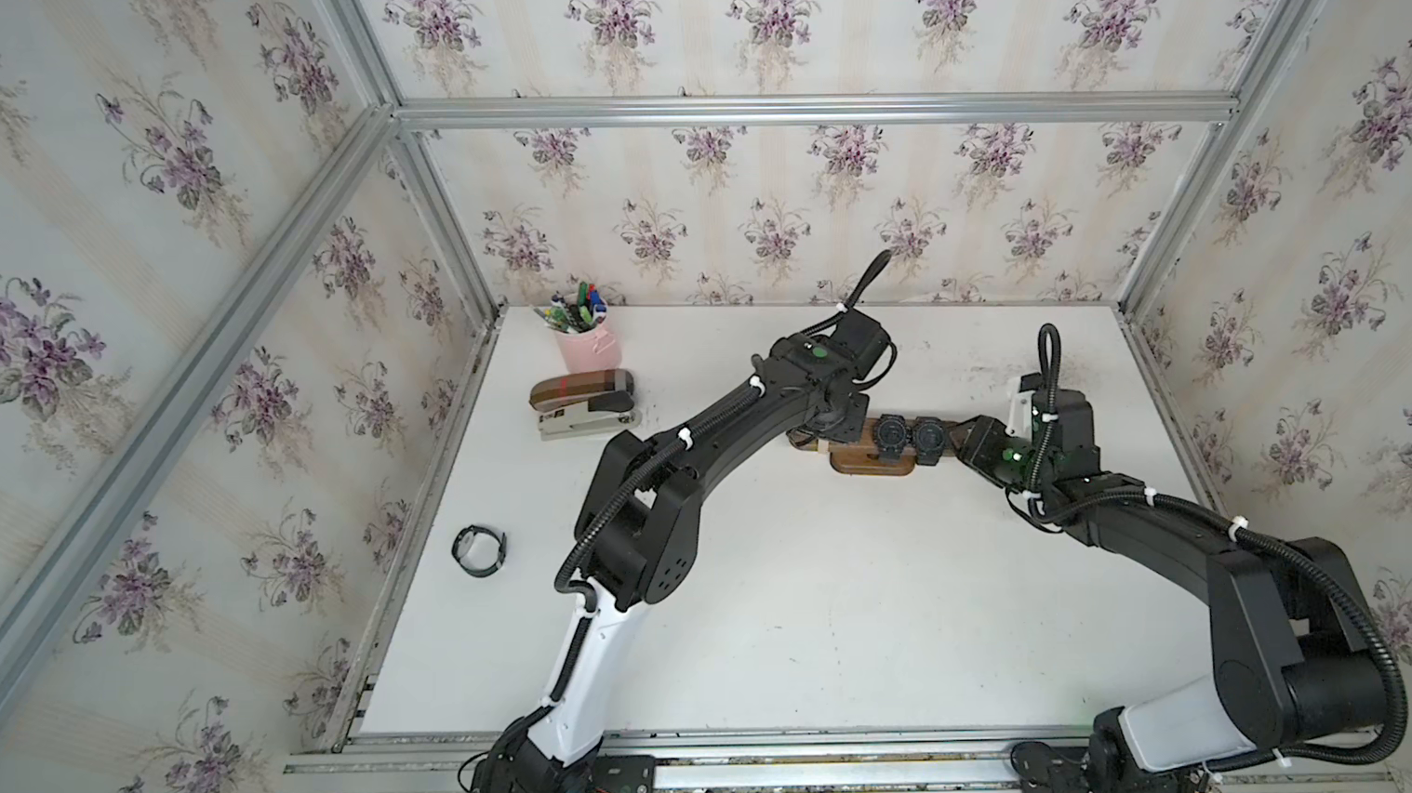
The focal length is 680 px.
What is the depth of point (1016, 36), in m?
0.920
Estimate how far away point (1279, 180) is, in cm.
92.2
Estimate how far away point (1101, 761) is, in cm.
66.9
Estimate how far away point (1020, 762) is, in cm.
75.2
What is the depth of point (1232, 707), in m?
0.483
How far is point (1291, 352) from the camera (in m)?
0.905
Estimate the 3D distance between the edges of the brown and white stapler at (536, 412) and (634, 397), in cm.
15.4
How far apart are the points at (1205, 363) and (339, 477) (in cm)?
126.1
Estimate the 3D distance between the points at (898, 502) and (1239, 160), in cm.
70.9
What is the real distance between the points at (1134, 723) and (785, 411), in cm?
43.9
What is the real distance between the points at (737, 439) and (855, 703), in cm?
40.7
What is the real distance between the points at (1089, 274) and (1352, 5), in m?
0.510
